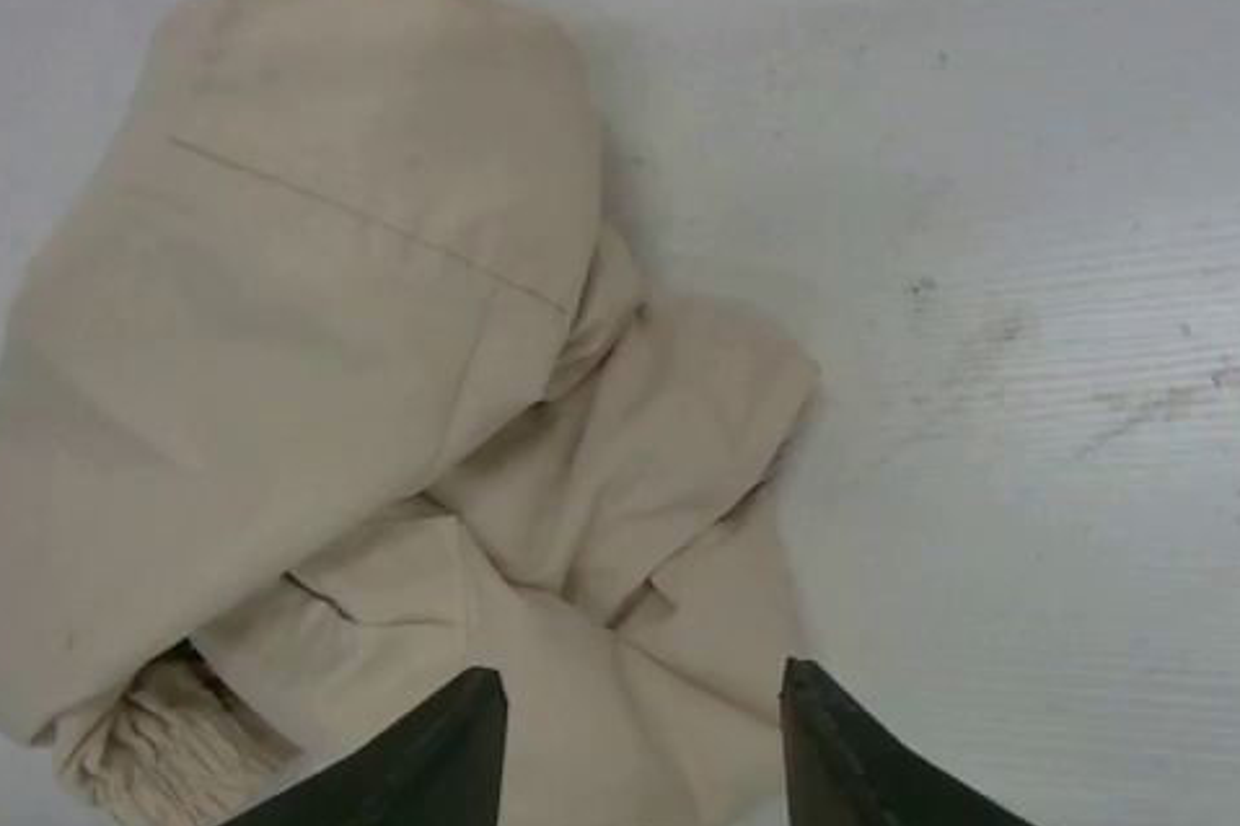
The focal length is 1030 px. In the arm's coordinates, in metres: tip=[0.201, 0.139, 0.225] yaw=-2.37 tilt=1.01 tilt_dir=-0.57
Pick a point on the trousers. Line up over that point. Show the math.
Trousers: at (335, 366)
Going straight down, the gripper lands at: (870, 666)
Gap right in the picture: about -0.126 m
Gap up in the picture: about 0.085 m
Picture right, in the arm's axes = (cos(yaw), sin(yaw)) = (cos(-2.37), sin(-2.37)) = (-0.717, -0.697)
Picture up, in the arm's axes = (-sin(yaw), cos(yaw)) = (0.697, -0.717)
Move = gap right * picture right + gap up * picture up = -0.126 * (-0.717, -0.697) + 0.085 * (0.697, -0.717) = (0.150, 0.027) m
Goal = tip + move = (0.201, 0.139) + (0.150, 0.027) = (0.351, 0.166) m
Length of the move = sqrt(0.150^2 + 0.027^2) = 0.152 m
Lined up already (within 0.02 m)? 0.152 >= 0.02, so no
